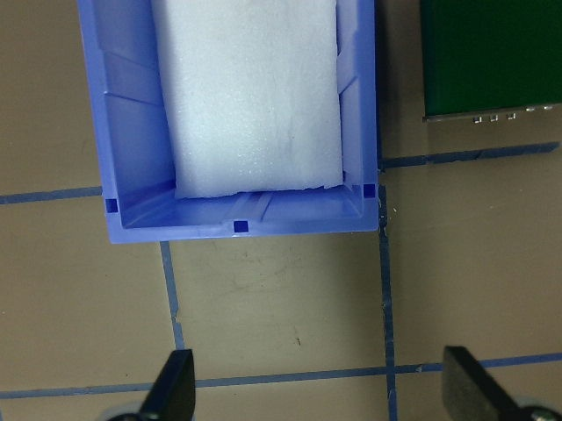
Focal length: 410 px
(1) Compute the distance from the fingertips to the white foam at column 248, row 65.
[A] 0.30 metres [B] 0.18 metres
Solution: A
